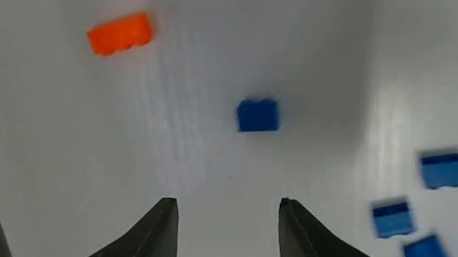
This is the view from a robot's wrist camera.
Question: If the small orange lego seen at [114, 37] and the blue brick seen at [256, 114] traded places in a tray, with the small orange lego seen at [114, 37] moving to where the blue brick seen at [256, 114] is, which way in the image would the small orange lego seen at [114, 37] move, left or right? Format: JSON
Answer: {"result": "right"}

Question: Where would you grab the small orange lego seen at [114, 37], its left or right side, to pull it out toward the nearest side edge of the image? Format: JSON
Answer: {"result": "left"}

